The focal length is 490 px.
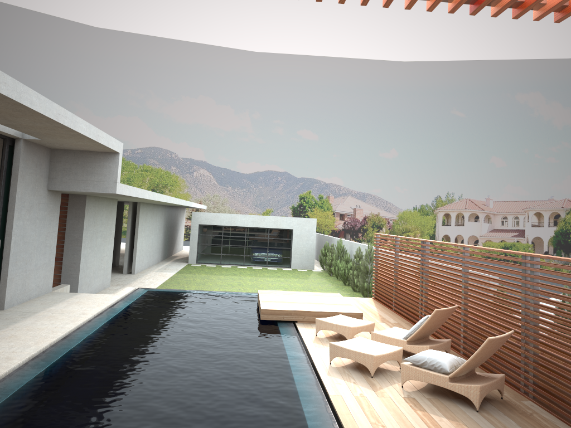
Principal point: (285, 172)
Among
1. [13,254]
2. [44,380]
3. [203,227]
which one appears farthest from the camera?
[203,227]

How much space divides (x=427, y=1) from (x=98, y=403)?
4.97 m

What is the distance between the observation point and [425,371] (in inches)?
232

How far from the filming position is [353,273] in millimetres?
19040

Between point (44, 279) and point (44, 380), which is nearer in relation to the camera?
point (44, 380)

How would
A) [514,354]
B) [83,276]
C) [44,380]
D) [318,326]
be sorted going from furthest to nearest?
[83,276] → [318,326] → [514,354] → [44,380]

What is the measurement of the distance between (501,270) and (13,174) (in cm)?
874

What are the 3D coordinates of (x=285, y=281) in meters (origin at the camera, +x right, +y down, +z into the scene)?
(0.01, 4.61, 20.82)

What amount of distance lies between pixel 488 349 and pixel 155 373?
157 inches

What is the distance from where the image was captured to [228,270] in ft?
79.9

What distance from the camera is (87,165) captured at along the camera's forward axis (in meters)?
11.0

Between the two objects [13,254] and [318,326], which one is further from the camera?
[13,254]

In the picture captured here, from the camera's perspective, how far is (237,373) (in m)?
6.31

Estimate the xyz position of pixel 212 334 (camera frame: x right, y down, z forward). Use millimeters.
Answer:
(-1234, 2729, 8296)

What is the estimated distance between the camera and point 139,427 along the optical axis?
4.60 m

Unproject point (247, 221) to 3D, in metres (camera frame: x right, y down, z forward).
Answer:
(-2.08, 2.66, 26.80)

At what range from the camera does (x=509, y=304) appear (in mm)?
6460

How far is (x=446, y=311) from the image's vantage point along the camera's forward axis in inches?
288

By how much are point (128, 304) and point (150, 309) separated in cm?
76

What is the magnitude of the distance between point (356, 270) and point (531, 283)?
13.1 m

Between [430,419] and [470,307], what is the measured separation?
285cm

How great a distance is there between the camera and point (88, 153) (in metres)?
11.0

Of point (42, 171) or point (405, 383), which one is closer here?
point (405, 383)
